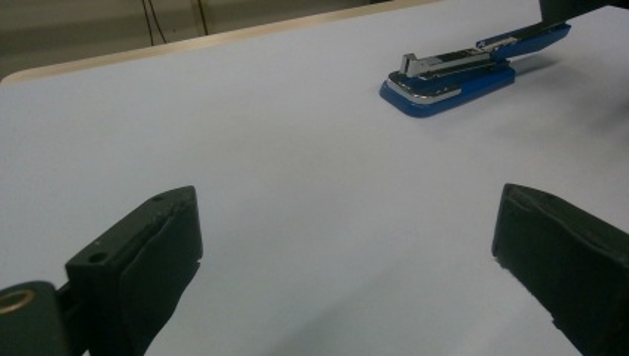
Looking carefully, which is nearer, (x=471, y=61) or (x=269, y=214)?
(x=269, y=214)

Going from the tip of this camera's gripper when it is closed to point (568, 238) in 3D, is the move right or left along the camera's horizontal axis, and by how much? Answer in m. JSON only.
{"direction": "right", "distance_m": 0.045}

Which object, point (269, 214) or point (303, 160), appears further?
point (303, 160)

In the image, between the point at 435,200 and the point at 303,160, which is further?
the point at 303,160

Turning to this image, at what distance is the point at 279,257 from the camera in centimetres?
17.3

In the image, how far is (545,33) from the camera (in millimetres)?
316

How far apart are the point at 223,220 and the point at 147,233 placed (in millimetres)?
125

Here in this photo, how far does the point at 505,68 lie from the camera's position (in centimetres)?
30.8

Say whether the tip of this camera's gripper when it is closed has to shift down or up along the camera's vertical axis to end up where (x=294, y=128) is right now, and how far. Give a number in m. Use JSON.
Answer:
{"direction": "up", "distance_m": 0.047}

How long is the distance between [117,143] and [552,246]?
27.1 centimetres

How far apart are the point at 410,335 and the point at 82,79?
14.49 inches

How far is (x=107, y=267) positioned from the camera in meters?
0.058

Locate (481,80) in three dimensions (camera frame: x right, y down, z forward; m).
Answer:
(0.153, -0.089, 0.293)

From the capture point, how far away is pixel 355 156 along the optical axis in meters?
0.233

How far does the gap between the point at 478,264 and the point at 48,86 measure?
39.4cm

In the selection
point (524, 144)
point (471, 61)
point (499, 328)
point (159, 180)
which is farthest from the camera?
point (471, 61)

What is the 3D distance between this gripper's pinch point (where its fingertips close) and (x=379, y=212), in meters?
0.087

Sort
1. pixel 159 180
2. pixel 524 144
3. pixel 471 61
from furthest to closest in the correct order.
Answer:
pixel 471 61 → pixel 524 144 → pixel 159 180

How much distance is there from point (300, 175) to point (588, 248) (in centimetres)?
16.8

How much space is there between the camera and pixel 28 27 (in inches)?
41.34

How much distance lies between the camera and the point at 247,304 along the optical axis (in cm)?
15.5

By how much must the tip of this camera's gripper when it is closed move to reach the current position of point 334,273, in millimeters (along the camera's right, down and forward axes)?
(1, 42, 53)

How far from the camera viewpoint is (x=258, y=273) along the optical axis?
0.166 m

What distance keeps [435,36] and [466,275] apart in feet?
1.093

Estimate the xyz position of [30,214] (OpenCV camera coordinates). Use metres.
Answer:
(-0.173, 0.022, 0.195)

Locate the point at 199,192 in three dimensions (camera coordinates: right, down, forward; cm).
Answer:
(-7.4, 0.9, 20.8)

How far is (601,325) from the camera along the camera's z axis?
0.063 metres
